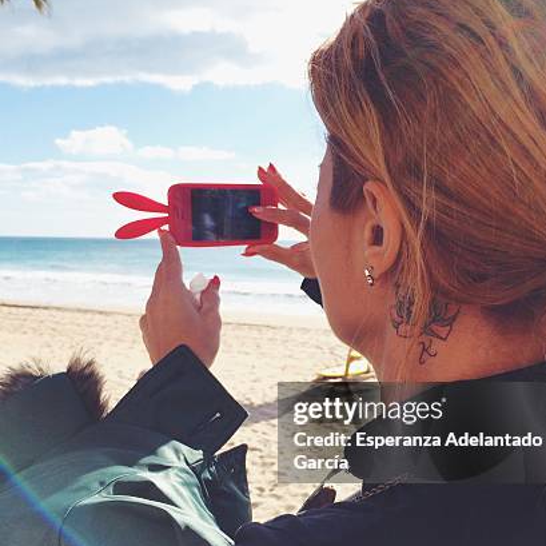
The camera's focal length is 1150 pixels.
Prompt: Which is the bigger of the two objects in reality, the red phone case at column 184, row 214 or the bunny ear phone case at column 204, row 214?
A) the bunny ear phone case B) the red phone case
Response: A)

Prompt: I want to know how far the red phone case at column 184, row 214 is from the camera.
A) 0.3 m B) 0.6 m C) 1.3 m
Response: C)

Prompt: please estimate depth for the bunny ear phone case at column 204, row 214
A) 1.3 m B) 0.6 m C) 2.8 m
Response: A)

